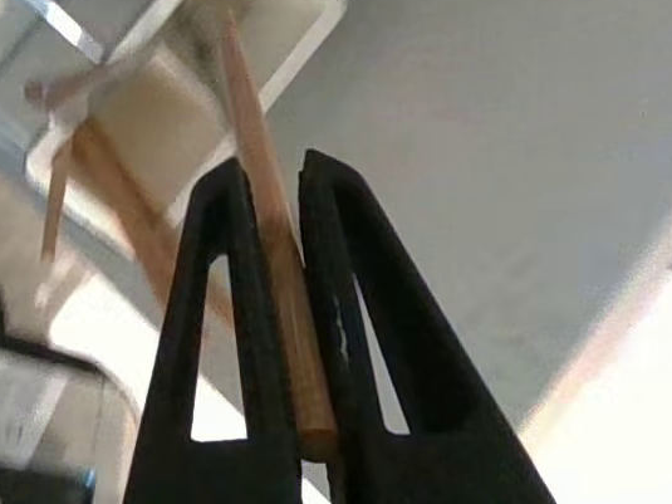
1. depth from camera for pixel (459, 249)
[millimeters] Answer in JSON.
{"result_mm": 287}
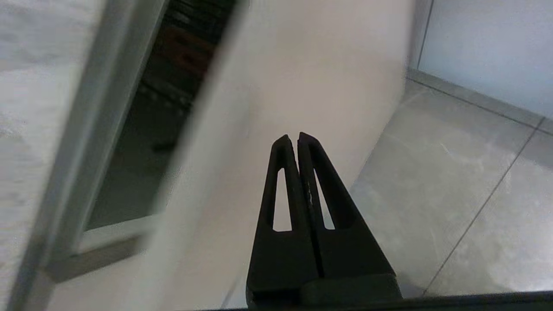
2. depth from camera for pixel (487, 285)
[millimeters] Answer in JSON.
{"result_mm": 715}
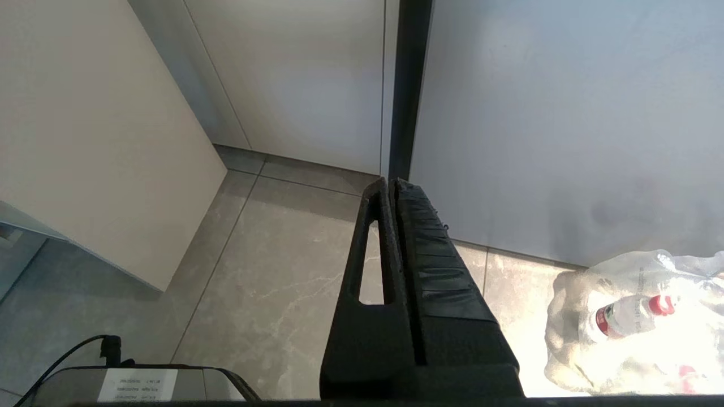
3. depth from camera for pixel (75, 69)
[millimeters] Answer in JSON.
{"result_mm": 466}
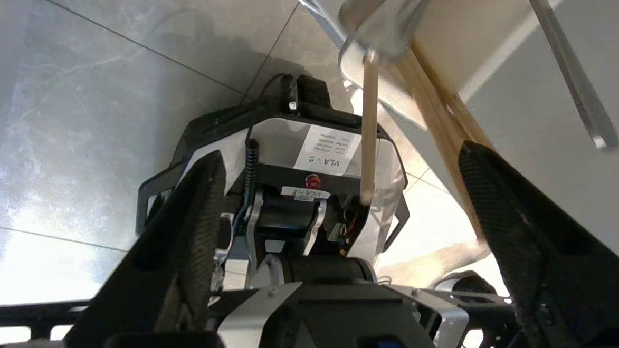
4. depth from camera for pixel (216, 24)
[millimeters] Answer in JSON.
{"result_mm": 693}
